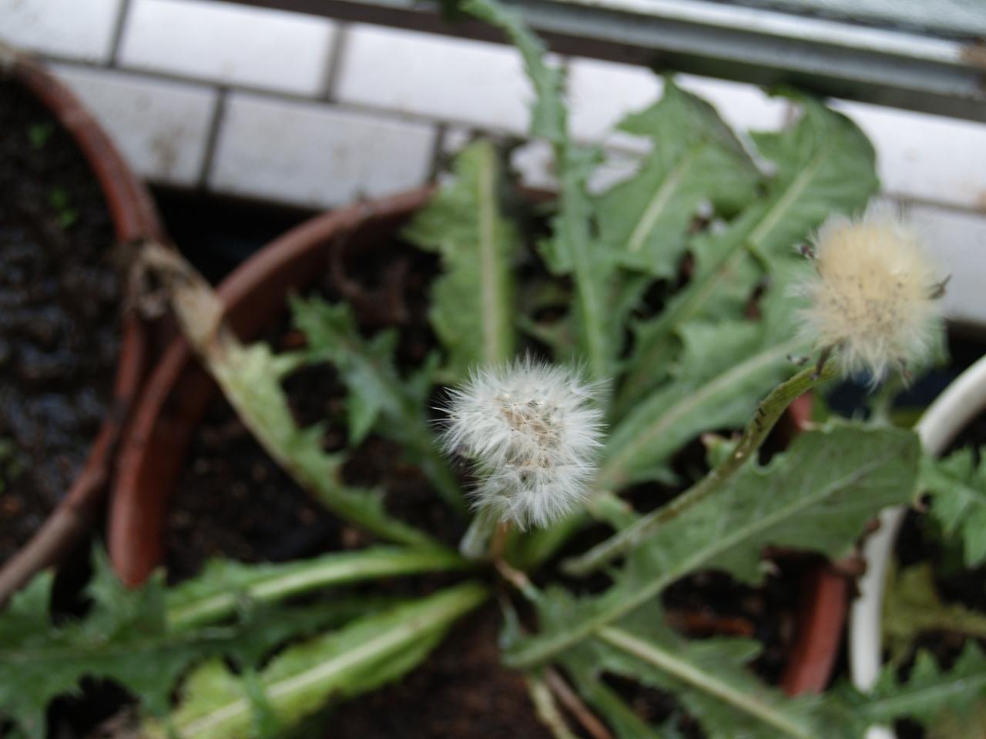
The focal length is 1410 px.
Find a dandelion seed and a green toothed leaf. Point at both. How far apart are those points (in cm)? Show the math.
Dandelion seed: pixel (870, 295), depth: about 31.8 cm
Green toothed leaf: pixel (756, 521), depth: about 40.0 cm
Gap across the image: about 6.1 cm
Depth gap = 40.0 - 31.8 = 8.2 cm
Distance = sqrt(gap across the image^2 + depth gap^2) = sqrt(6.1^2 + 8.2^2) = 10.2 cm
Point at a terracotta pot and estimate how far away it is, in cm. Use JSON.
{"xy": [249, 319], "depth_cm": 48.1}
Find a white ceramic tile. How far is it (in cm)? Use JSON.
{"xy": [316, 153], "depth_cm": 56.6}
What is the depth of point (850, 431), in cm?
37.7
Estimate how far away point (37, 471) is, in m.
0.505
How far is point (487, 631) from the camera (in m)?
0.465
